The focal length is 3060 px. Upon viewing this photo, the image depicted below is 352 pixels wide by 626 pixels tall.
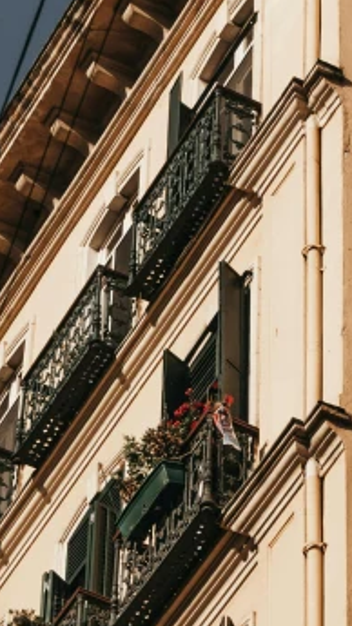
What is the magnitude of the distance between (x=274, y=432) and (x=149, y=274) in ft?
13.3

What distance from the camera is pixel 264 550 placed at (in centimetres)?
2507

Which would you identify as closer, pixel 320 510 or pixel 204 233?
pixel 320 510

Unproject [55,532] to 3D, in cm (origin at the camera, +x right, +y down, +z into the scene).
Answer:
(-121, 220, 3064)

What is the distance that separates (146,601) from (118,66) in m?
9.23

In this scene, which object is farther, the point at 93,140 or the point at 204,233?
the point at 93,140

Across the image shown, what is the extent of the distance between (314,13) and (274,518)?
5.90 meters

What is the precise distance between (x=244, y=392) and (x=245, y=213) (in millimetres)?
2114

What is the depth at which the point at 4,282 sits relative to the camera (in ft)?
118

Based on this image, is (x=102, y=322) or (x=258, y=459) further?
(x=102, y=322)

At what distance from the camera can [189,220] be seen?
28.9 m

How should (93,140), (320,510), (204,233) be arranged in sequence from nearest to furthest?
(320,510) → (204,233) → (93,140)

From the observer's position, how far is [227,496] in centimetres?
2575

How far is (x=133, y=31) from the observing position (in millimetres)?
33437

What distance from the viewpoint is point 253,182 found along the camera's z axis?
93.1 ft

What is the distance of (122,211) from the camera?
32786 millimetres

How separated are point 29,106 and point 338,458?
11.0 meters

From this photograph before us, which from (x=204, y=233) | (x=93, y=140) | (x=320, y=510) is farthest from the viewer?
(x=93, y=140)

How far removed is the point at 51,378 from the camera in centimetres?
3120

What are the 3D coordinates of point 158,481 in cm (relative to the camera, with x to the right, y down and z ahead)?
(-15, 145, 2631)

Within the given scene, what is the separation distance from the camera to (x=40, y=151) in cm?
3496

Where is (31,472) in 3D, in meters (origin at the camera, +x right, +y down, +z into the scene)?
(-1.50, 1.66, 31.88)

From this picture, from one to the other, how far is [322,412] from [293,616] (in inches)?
69.5
